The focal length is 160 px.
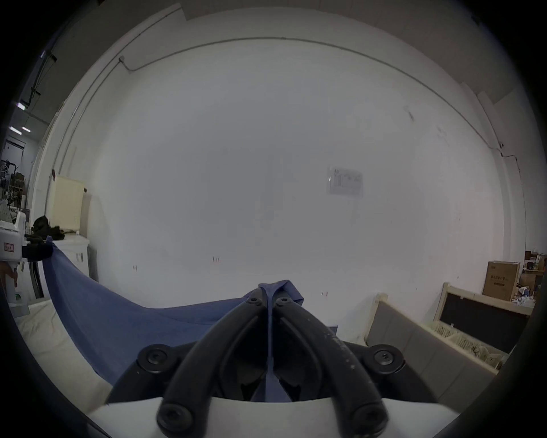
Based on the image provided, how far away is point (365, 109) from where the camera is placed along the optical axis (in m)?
0.883

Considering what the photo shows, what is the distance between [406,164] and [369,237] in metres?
0.633

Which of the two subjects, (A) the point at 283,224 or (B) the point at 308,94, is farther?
(B) the point at 308,94

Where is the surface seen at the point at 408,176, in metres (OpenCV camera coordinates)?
(0.932, -0.299, 0.843)

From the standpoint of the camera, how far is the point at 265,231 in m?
0.828

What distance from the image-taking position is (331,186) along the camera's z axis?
84.3 cm

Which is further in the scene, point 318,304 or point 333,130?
point 333,130

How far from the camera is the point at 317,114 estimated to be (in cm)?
87.6

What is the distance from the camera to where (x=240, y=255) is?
32.25 inches

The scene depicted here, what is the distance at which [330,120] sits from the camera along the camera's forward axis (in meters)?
0.873

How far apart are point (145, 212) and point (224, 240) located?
1.958 ft

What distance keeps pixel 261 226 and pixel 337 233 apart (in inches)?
15.86

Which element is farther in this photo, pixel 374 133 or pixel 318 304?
pixel 374 133

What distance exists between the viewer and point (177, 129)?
2.850 ft

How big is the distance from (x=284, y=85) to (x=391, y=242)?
1.271 m

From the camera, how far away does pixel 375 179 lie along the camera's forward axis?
33.25 inches

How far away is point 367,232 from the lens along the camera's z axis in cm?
82.3

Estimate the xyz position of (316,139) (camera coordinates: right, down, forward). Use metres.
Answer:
(0.254, -0.476, 0.863)

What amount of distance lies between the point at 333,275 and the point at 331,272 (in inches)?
0.82

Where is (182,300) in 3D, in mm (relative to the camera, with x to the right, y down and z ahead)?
(-549, 490, 799)

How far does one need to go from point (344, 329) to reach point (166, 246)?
1.184m
